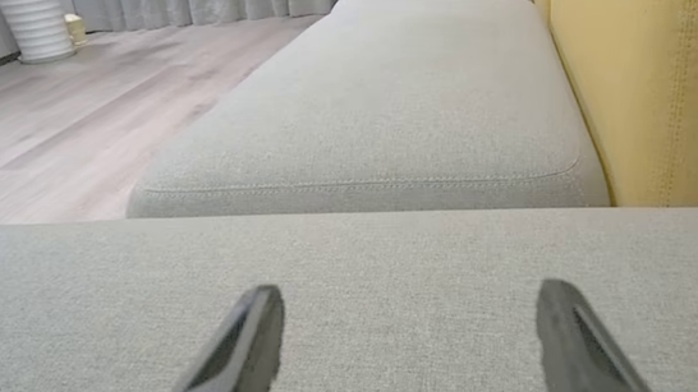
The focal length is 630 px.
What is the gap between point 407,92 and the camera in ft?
2.72

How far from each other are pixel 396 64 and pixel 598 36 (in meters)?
0.30

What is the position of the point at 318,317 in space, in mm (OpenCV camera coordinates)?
(-18, 72, 371)

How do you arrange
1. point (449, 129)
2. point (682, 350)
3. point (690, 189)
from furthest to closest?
1. point (449, 129)
2. point (690, 189)
3. point (682, 350)

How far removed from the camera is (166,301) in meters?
0.41

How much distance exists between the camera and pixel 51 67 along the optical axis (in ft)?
11.13

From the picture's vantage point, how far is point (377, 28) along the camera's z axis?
1.23 metres

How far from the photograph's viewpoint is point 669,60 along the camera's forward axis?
547 mm

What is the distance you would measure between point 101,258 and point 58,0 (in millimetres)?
3452

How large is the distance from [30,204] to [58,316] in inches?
54.54

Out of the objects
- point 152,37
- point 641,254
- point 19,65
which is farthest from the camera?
point 152,37

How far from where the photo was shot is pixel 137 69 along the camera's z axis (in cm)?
303.6

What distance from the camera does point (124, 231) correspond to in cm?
55.4

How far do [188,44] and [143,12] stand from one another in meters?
0.85

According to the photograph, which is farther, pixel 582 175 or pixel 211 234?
pixel 582 175

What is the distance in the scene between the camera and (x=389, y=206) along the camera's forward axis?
67.6 centimetres

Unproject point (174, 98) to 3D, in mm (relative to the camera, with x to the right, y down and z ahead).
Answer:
(-652, -361, 2471)

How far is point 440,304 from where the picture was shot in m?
0.37

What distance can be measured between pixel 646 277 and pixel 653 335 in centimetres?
6.1

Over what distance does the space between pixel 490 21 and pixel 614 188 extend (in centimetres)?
62.0

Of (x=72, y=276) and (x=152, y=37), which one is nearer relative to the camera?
(x=72, y=276)

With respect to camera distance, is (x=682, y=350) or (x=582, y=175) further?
(x=582, y=175)

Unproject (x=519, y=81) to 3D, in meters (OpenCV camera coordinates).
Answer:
(0.237, -0.159, 0.873)
